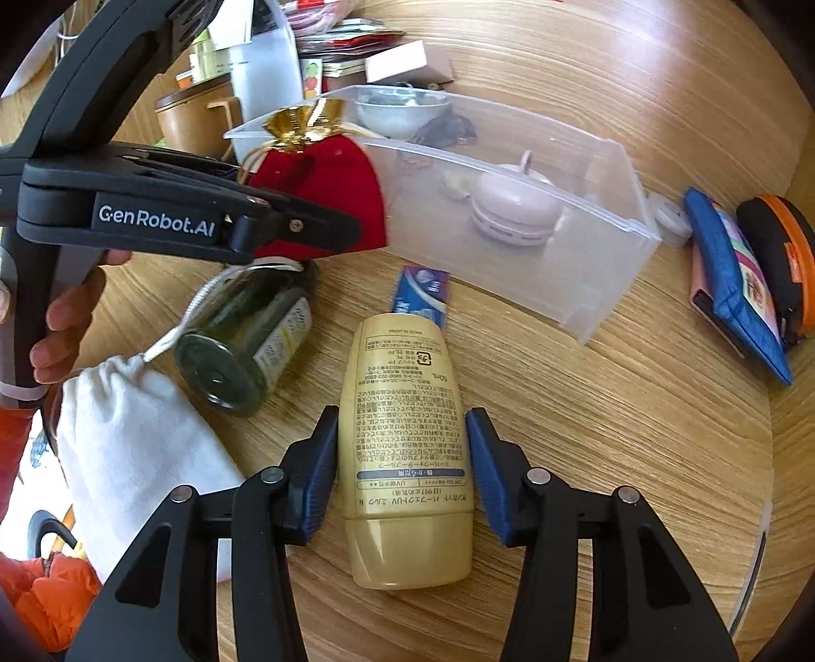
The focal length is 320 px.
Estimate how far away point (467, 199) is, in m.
0.131
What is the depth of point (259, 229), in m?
0.078
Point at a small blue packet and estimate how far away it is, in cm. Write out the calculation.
Location: (423, 291)
Edge pixels: (396, 288), (447, 300)
Span in pixels = sqrt((447 - 396)^2 + (300 - 288)^2) = 52 px
Actual span ≈ 2.7 cm
Distance from the camera = focal length * actual span / span in pixels = 320 * 2.7 / 52 = 16.6 cm
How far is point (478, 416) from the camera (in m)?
0.108
